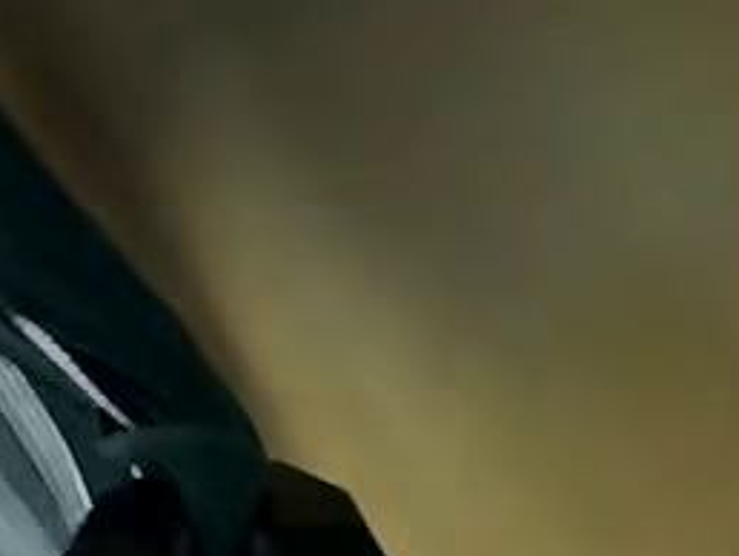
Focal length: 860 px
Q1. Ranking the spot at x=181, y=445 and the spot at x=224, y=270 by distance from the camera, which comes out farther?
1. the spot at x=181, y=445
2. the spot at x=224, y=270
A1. 2.

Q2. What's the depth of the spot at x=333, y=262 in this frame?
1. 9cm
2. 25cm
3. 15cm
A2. 3.

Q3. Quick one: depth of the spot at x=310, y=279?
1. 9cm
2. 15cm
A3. 2.

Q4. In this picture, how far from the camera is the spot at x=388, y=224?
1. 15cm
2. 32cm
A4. 1.

